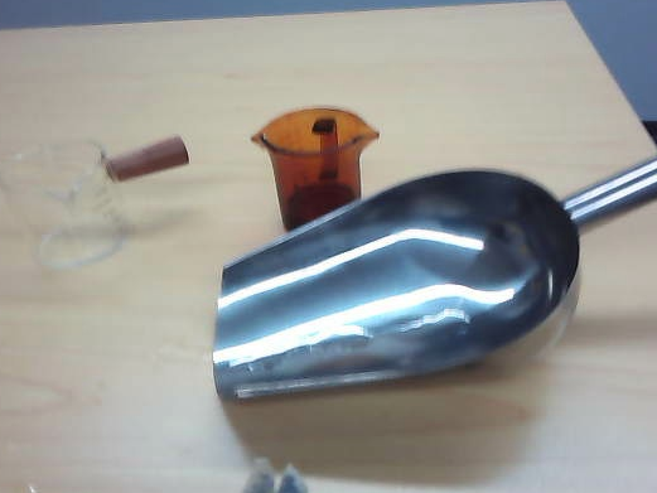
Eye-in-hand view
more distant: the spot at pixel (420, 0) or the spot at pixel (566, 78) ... The spot at pixel (420, 0)
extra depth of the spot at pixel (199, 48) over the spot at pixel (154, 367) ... 14 inches
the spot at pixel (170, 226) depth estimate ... 15 inches
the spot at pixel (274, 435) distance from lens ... 9 inches
